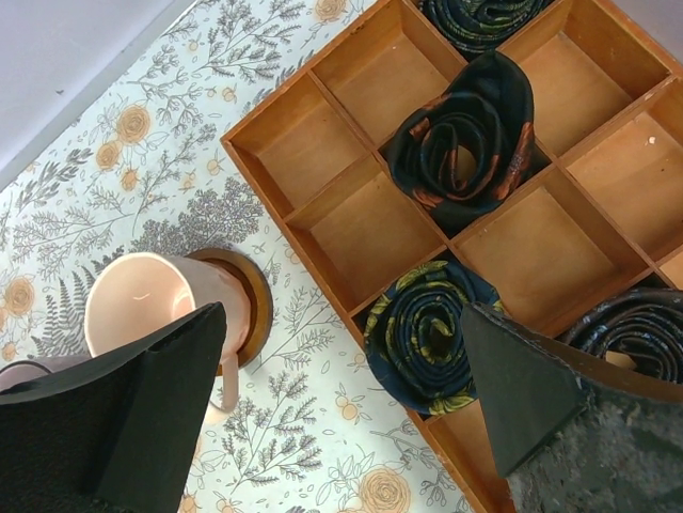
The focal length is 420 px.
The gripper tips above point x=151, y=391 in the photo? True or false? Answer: True.
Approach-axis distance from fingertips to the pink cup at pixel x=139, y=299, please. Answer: About 10.1 centimeters along the axis.
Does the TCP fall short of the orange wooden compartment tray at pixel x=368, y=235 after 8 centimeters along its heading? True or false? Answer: True.
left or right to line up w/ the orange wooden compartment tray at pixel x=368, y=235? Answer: Pretty sure it's right.
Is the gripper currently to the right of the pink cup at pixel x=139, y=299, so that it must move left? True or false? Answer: True.
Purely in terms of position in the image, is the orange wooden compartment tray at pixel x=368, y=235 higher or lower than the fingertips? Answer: The orange wooden compartment tray at pixel x=368, y=235 is higher in the image.
